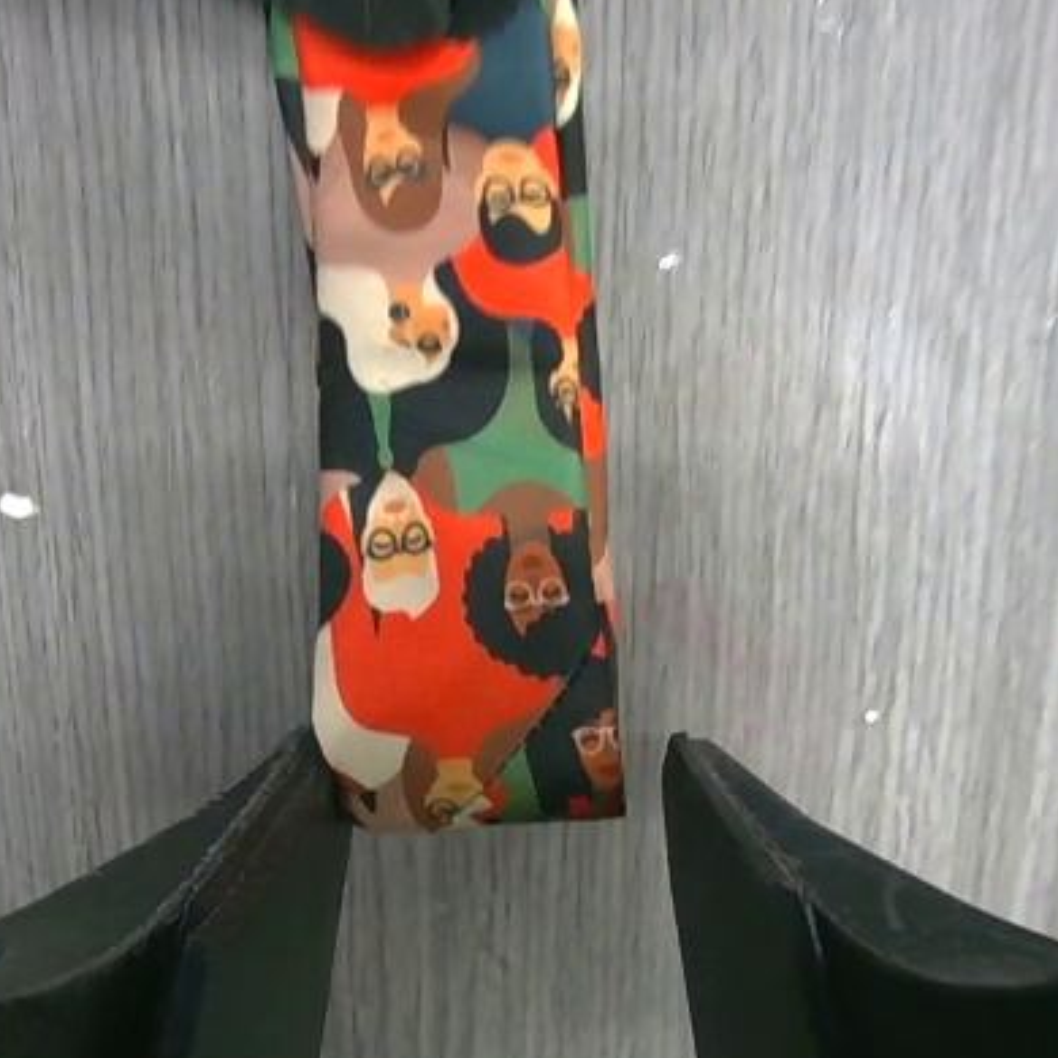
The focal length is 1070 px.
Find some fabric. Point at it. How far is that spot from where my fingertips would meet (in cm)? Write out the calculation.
Where the fingertips would meet: pixel (504, 757), depth ≈ 14.9 cm
Fabric: pixel (438, 158), depth ≈ 13.1 cm
Forward = object depth - fingertip depth = 13.1 - 14.9 = -1.8 cm
Right of the fingertips ≈ -0.8 cm
Down from the fingertips ≈ -7.6 cm
Straight-line distance = sqrt(forward^2 + right^2 + down^2) = sqrt((-1.8)^2 + (-0.8)^2 + (-7.6)^2) = 7.9 cm
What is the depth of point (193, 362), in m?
0.15
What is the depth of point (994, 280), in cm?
14.9
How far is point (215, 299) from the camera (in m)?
0.15
